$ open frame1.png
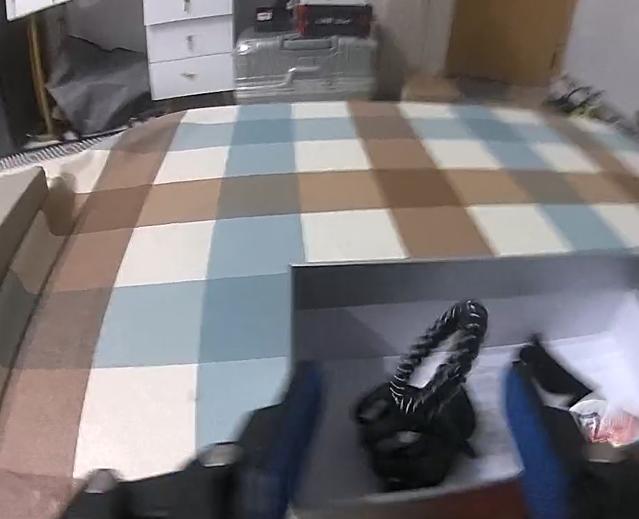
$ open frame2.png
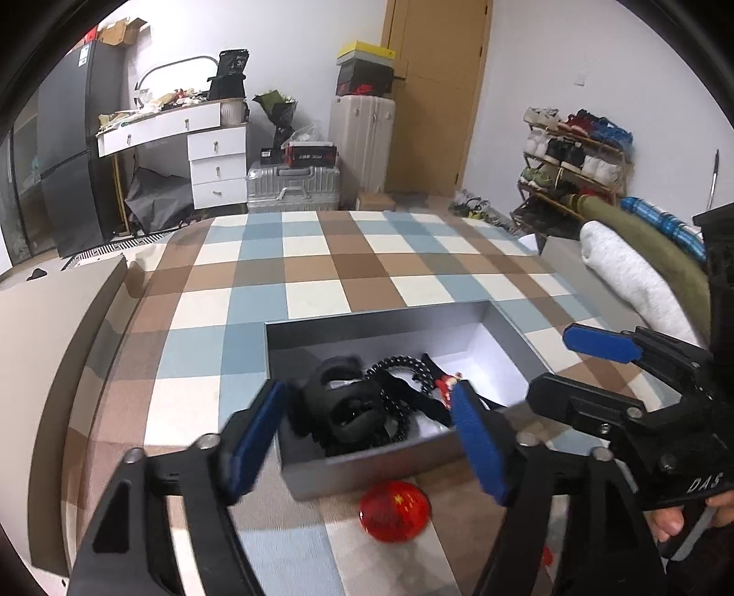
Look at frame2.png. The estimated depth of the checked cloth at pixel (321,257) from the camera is 0.376 m.
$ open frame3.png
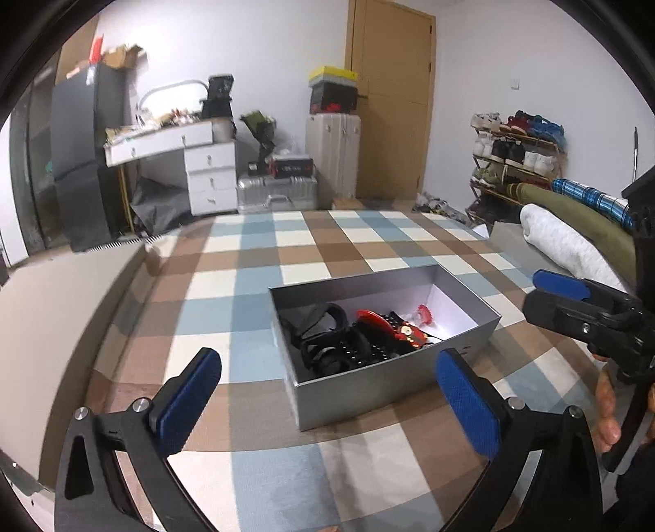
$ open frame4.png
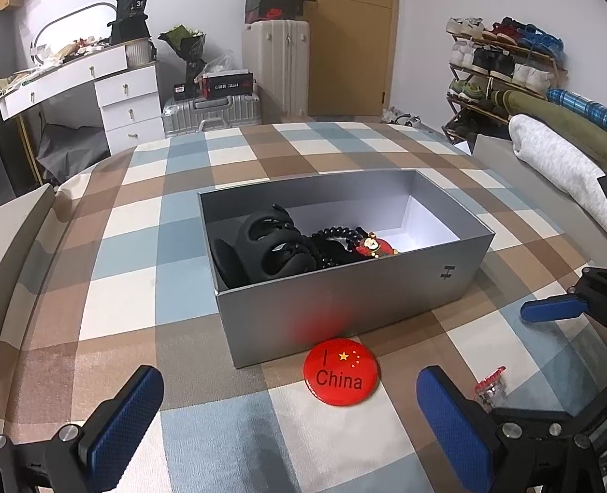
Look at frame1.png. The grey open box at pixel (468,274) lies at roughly 0.179 m from the camera.
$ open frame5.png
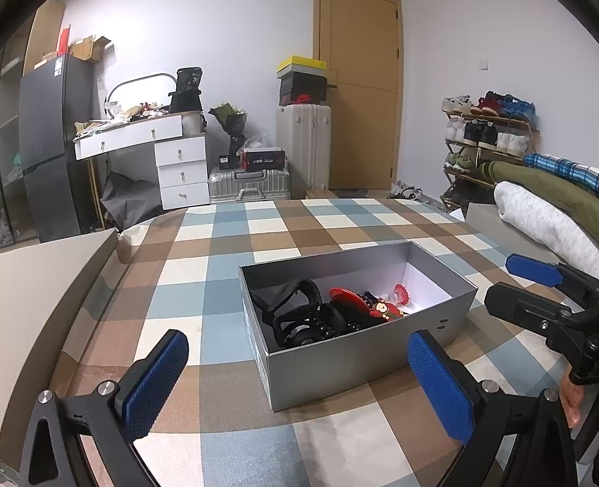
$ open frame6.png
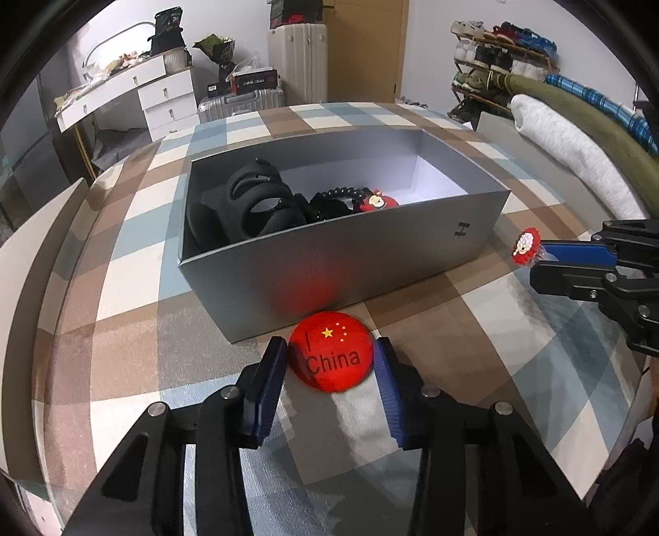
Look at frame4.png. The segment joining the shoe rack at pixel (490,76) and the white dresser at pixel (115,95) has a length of 1.909 m.
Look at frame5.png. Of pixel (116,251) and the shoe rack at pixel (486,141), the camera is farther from the shoe rack at pixel (486,141).
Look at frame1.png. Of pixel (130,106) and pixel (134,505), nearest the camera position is pixel (134,505).
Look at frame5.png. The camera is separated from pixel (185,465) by 0.105 m.
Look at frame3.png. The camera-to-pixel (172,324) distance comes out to 0.241 m.
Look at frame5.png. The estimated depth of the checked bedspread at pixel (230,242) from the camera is 0.393 m.
